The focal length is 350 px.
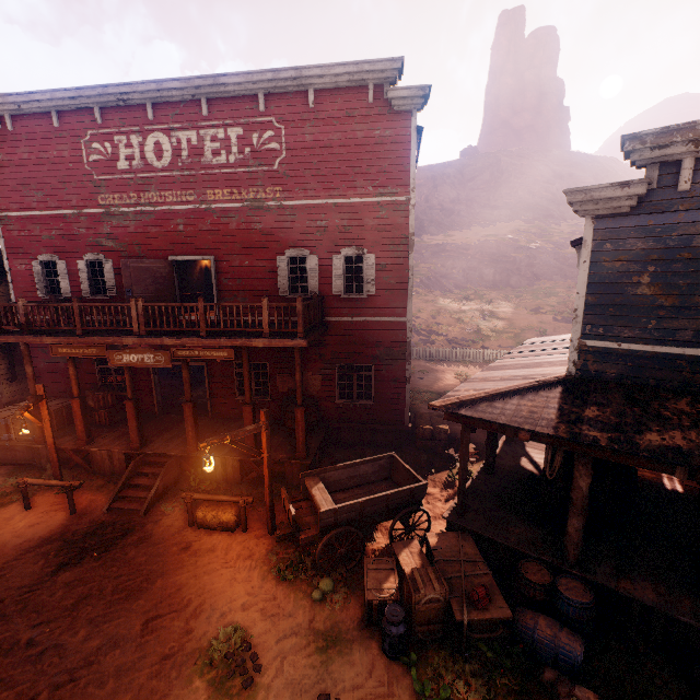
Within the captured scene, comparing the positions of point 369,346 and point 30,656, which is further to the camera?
point 369,346

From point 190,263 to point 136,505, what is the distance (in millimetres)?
10537

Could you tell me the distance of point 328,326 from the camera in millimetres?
12781

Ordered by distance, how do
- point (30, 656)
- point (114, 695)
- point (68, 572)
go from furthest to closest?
point (68, 572) → point (30, 656) → point (114, 695)

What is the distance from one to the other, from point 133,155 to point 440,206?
58.2 meters

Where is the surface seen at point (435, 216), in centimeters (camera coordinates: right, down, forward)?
(1492, -2328, 6081)

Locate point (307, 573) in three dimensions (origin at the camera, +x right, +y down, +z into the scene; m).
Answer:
(-0.93, 4.95, 7.75)

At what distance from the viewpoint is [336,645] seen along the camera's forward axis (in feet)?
20.6

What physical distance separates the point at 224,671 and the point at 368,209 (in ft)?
39.5

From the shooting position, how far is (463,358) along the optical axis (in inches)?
1099

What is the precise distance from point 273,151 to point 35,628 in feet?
44.4

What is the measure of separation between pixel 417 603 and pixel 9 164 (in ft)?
63.5

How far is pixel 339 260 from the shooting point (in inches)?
480

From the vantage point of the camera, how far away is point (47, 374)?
583 inches

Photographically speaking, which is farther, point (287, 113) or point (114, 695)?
point (287, 113)

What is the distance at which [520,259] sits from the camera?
148 feet

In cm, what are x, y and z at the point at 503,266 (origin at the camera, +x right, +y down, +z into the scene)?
(1992, -1085, 4538)

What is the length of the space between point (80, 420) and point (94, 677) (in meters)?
8.16

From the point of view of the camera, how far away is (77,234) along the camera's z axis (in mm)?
13359

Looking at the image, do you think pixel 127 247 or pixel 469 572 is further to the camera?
pixel 127 247

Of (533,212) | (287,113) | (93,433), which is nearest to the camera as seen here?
(287,113)

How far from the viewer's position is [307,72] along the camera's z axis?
10914mm

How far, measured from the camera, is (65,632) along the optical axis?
6.59 meters
